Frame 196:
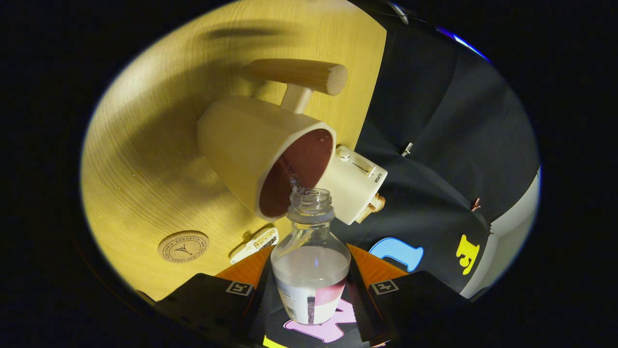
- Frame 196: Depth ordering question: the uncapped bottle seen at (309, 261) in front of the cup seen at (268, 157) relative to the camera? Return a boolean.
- false
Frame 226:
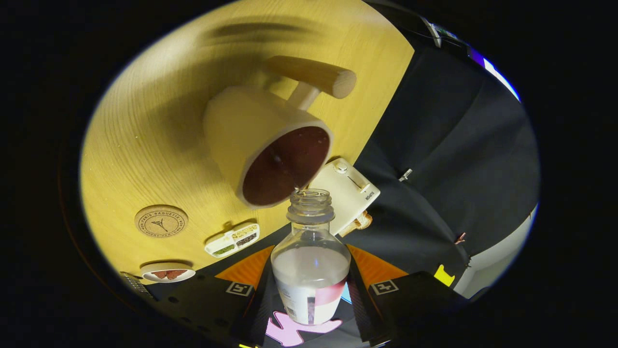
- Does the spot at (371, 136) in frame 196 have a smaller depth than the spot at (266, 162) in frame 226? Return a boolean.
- false
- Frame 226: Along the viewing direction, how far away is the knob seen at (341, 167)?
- 39.8 centimetres
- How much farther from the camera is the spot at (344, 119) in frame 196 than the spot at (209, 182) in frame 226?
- 20.5 centimetres
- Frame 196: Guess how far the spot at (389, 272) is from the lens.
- 8.0 centimetres
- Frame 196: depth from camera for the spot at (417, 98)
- 68.1 centimetres
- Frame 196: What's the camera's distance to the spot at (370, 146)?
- 103.9 centimetres
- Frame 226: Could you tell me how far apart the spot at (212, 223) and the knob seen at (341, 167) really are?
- 33.4 centimetres
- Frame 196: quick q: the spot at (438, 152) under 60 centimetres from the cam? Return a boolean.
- false
